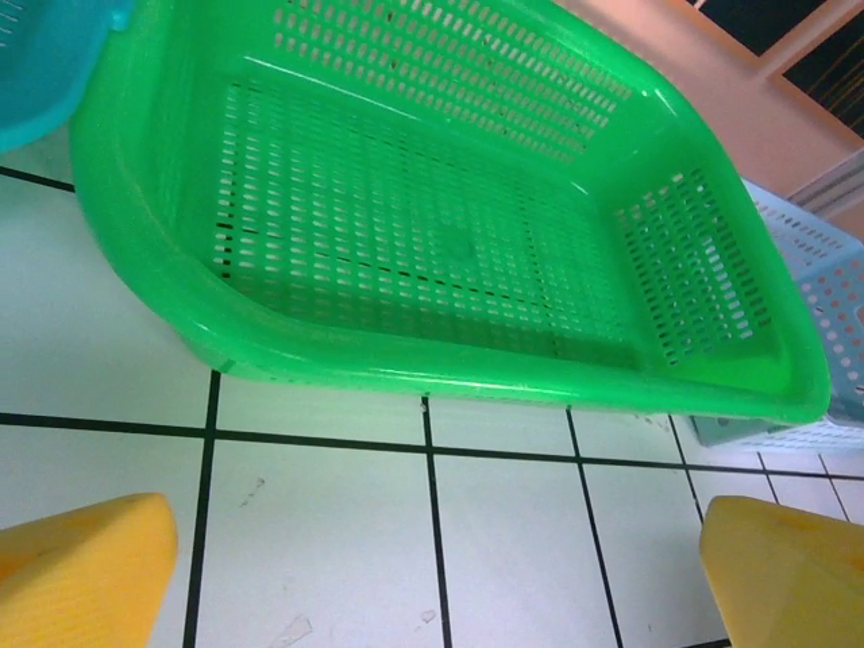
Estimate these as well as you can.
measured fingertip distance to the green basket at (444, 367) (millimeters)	63
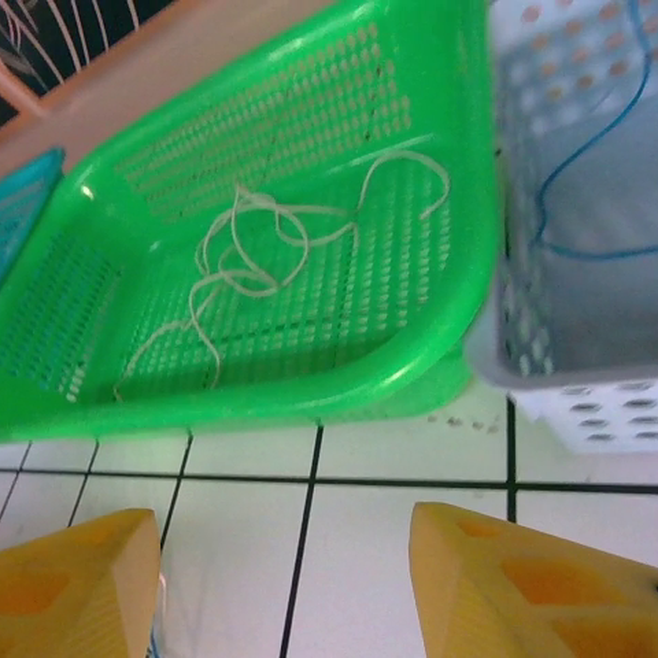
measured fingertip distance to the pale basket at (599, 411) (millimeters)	131
